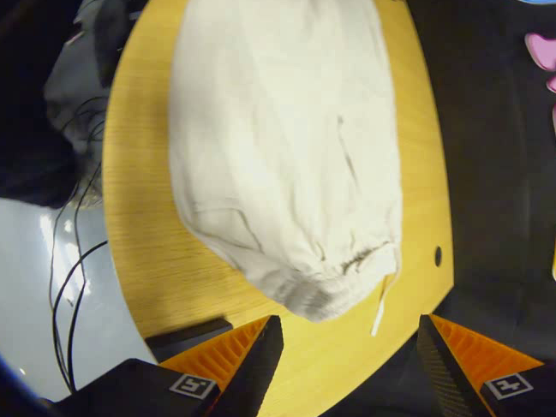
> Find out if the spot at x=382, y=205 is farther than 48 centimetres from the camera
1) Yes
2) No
2
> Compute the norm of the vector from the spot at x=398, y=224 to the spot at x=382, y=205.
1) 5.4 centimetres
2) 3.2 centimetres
1
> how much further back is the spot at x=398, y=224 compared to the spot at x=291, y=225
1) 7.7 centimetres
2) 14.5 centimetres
2
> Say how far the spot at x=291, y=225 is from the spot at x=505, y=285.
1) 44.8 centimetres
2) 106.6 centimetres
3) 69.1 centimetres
3
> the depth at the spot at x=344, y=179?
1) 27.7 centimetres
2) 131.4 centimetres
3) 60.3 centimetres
1
